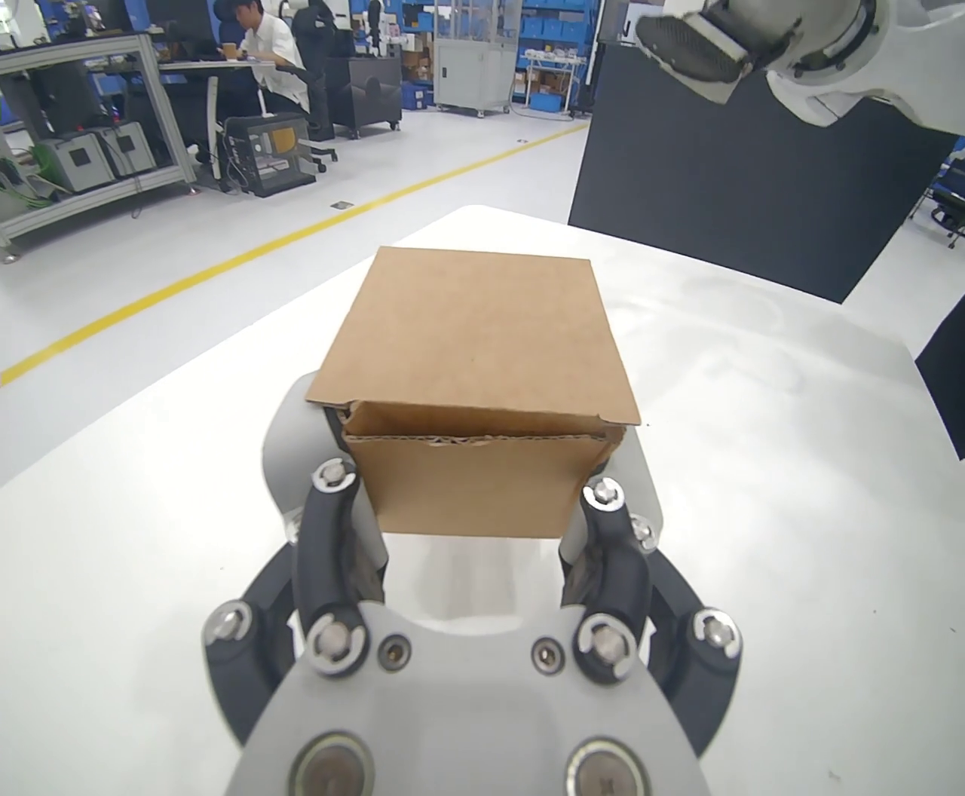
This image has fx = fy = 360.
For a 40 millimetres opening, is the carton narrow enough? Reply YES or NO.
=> NO
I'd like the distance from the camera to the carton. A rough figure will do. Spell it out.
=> Ninety-four millimetres
